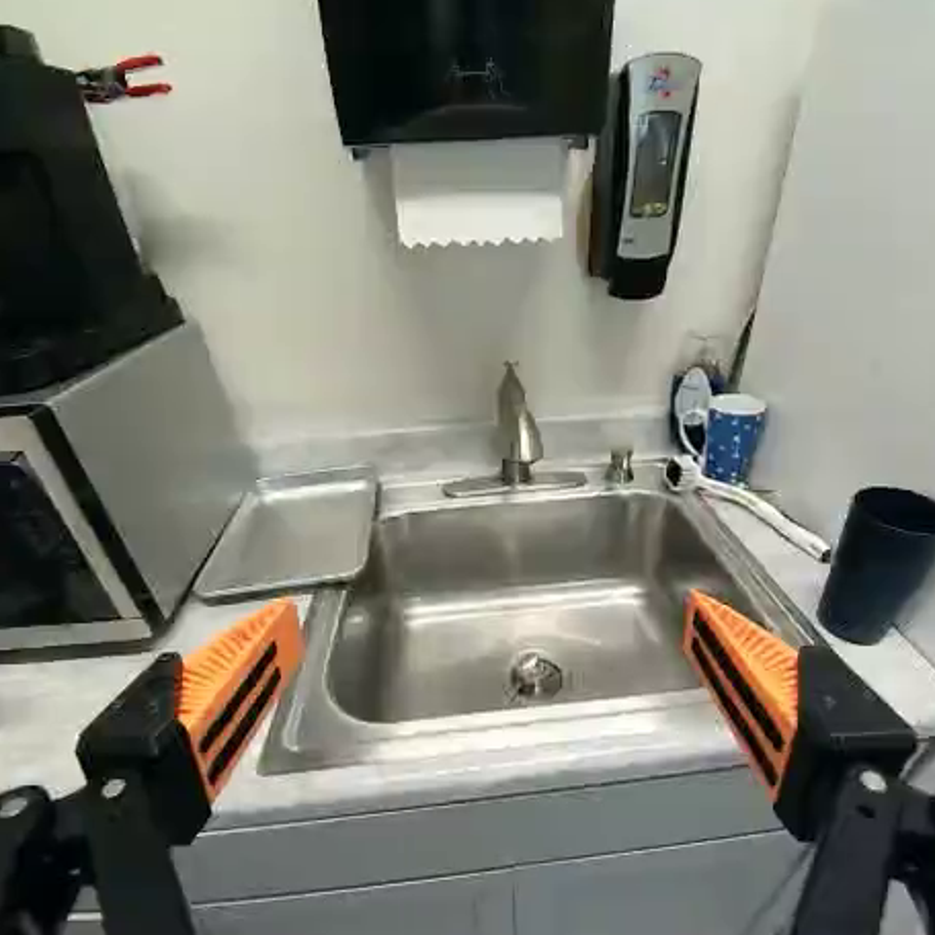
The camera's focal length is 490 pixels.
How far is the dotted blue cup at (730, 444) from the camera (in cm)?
80.9
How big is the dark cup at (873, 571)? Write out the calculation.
Real span ≈ 18.0 cm
Endpoints: (841, 637), (913, 492)
Span in pixels = √((913 − 841)² + (637 − 492)²) = 162 px
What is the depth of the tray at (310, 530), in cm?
73.3
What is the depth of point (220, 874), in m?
0.51
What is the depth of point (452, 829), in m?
0.50
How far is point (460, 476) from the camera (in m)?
0.93
